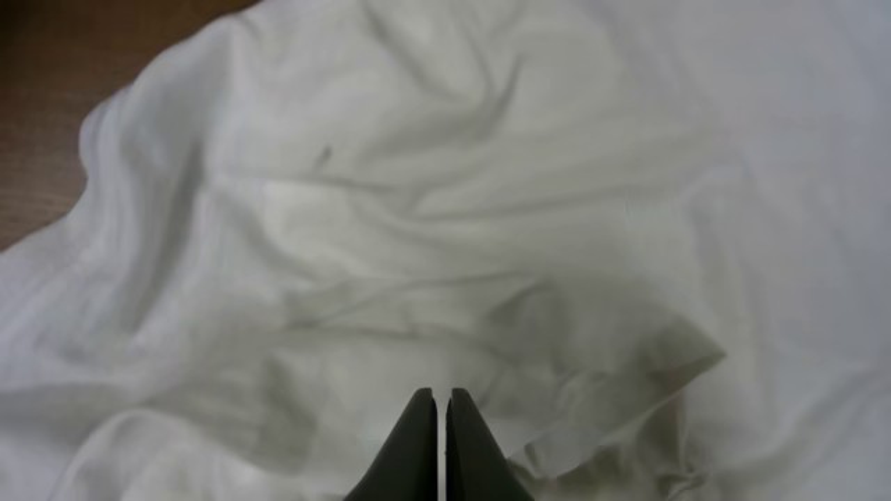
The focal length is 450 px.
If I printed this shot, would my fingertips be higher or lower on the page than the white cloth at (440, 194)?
lower
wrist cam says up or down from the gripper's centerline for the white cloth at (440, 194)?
up
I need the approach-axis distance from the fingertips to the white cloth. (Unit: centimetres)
8.1 centimetres
